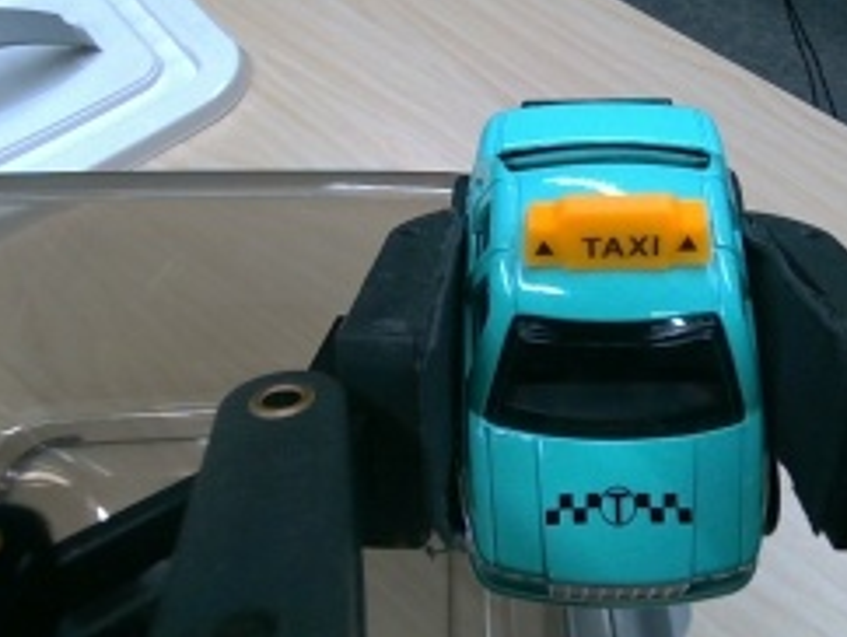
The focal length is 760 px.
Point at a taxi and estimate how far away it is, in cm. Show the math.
Pixel: (614, 369)
Endpoints: (467, 353), (754, 353)
Size in the image = 754 - 467 = 287 px
True size ~ 3.2 cm
Distance = focal length * true size / size in the image = 760 * 3.2 / 287 = 8.5 cm
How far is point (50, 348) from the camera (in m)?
0.277
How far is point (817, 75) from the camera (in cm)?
139.9
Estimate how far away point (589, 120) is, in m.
0.105
